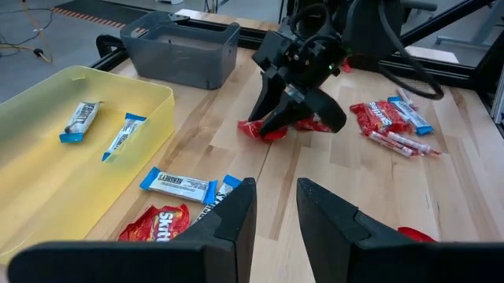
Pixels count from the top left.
Operator: Tell me the distance between the camera and the yellow tray at [61, 187]. (Unit: centimeters)
Robot: 31.2 centimetres
Operator: Tell me the distance between the camera and the red packet at [161, 223]. (Unit: centimeters)
Robot: 27.7 centimetres
Operator: Where is the red packet at [161, 223] left-right relative to the gripper fingers, and how far (centimeters)?
Robot: left 11.1 centimetres
Operator: In which direction and by how much should the end effector translate sideways to align with the yellow tray at [61, 187] (centimeters)?
Robot: left 24.9 centimetres
Operator: To have my jaws aim straight at the red packet at [161, 223], which way in my camera view: up or down?
Robot: down
